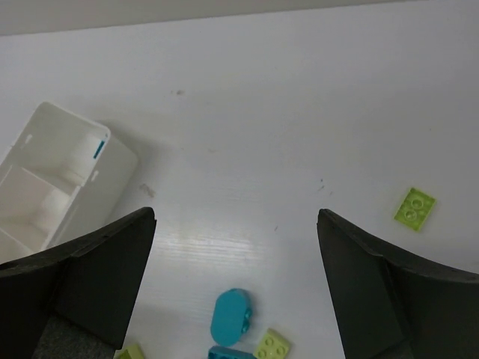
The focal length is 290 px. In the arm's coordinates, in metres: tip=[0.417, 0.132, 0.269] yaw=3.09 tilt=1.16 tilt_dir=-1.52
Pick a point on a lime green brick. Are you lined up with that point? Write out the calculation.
Lime green brick: pixel (415, 209)
Where the gripper would land if lowered straight down: (285, 243)
Gap right in the image ≈ 0.157 m
Gap up in the image ≈ 0.037 m
Image right, in the arm's axes = (cos(yaw), sin(yaw)) = (cos(3.09), sin(3.09)) = (-0.999, 0.052)
Image up, in the arm's axes = (-sin(yaw), cos(yaw)) = (-0.052, -0.999)
Move = gap right × image right + gap up × image up = 0.157 × (-0.999, 0.052) + 0.037 × (-0.052, -0.999) = (-0.159, -0.029) m
New position = tip + move = (0.417, 0.132) + (-0.159, -0.029) = (0.258, 0.103) m
Distance to move = √((-0.159)² + (-0.029)²) = 0.162 m
Lined up (within 0.02 m)? 0.162 ≥ 0.02, so no
